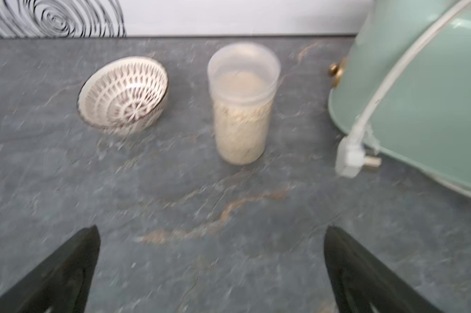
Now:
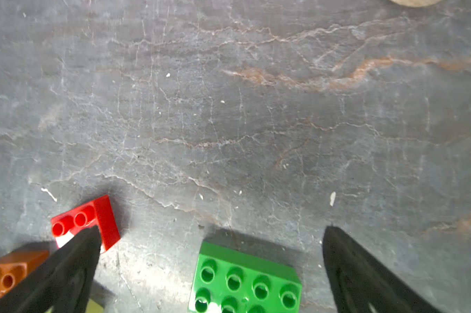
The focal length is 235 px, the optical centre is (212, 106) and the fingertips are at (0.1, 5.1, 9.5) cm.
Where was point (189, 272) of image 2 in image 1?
out of view
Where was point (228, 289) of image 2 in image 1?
out of view
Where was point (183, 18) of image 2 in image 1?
[104, 206]
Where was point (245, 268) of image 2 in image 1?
out of view
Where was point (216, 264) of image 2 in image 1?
out of view
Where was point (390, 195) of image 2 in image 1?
[265, 308]
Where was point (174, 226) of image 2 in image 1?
out of view
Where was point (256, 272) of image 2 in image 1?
out of view
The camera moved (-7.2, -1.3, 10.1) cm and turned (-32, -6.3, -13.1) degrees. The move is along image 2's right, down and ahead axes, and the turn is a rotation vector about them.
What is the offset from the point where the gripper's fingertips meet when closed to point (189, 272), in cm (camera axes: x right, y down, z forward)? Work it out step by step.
In image 1: out of view, so can't triangulate
Estimated depth ~ 16.2 cm
Right of the camera ~ -1.6 cm
Down from the camera ~ 10.8 cm
Offset = (right, down, depth) - fingertips = (-1.6, 10.8, 16.2) - (0.1, 5.1, 9.5) = (-1.7, 5.7, 6.7) cm
Would closing now pinch that exact spot? no
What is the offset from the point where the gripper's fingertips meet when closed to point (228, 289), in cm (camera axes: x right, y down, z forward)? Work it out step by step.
In image 1: out of view, so can't triangulate
Estimated depth ~ 14.0 cm
Right of the camera ~ 0.9 cm
Down from the camera ~ 10.2 cm
Offset = (right, down, depth) - fingertips = (0.9, 10.2, 14.0) - (0.1, 5.1, 9.5) = (0.8, 5.1, 4.5) cm
Would closing now pinch that exact spot? no
